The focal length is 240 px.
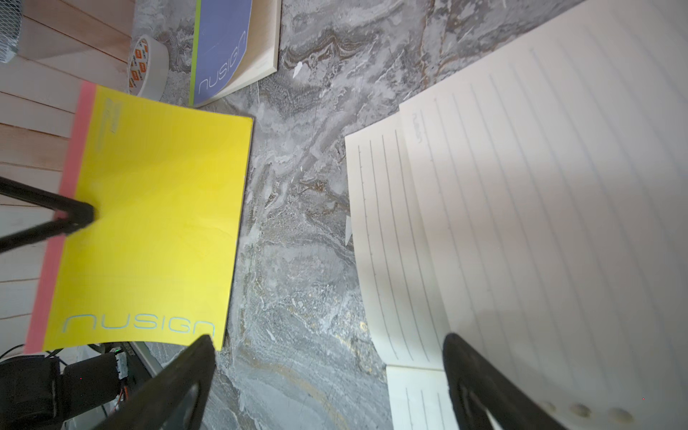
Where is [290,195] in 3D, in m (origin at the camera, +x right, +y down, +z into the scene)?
(-0.033, -0.013, 0.198)

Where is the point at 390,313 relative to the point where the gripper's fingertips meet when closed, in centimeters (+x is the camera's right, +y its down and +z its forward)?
(3.6, 0.6, 4.9)

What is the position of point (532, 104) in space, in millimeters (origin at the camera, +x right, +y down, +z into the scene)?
(89, -44, 106)

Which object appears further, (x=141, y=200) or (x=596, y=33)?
(x=141, y=200)

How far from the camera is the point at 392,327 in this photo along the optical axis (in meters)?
0.143

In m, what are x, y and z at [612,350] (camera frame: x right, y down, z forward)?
(0.103, 0.047, 0.088)

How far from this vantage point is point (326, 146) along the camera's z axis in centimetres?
18.1

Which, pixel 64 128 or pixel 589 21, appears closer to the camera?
pixel 589 21

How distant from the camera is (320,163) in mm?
183

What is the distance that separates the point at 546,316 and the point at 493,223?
4.0cm

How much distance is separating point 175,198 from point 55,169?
0.473m

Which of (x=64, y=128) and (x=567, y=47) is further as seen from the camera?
(x=64, y=128)

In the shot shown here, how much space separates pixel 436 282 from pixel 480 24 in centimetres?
13.0

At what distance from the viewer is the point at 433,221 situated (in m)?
0.130

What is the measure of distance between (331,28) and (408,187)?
13.4 cm

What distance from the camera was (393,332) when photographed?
143 millimetres

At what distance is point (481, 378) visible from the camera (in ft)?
0.240

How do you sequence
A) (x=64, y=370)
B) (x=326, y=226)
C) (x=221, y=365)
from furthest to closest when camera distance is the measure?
(x=64, y=370), (x=221, y=365), (x=326, y=226)

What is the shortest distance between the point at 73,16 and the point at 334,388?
0.743 meters

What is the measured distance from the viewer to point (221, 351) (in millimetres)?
238

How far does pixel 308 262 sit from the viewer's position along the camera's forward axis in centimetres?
18.3

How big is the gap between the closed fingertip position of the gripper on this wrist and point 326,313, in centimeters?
7.8

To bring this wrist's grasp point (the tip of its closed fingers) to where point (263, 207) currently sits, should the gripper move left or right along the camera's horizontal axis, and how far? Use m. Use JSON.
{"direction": "left", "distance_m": 0.061}

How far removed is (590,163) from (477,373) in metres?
0.087

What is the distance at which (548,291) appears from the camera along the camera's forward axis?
98 mm

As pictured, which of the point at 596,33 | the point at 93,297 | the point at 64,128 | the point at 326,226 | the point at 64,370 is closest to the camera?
the point at 596,33

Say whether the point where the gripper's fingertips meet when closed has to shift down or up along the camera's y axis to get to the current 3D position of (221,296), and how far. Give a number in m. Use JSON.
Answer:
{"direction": "down", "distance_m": 0.025}
